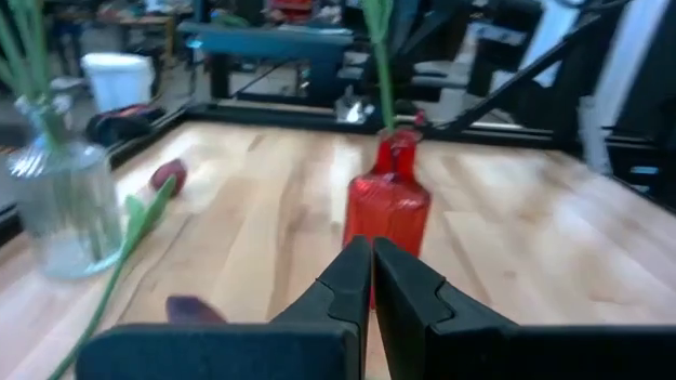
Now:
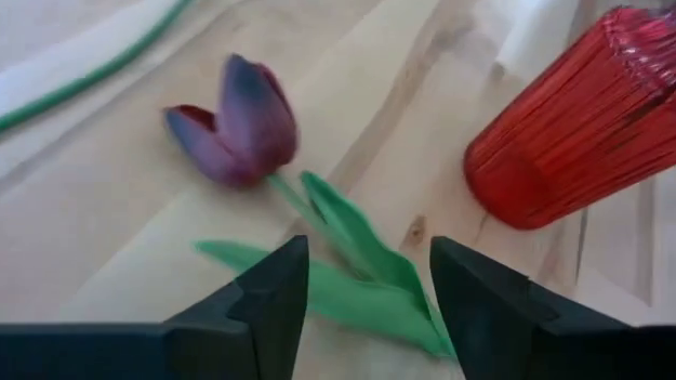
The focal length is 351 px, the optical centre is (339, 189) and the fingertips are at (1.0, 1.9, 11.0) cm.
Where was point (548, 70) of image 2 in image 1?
[347, 216]
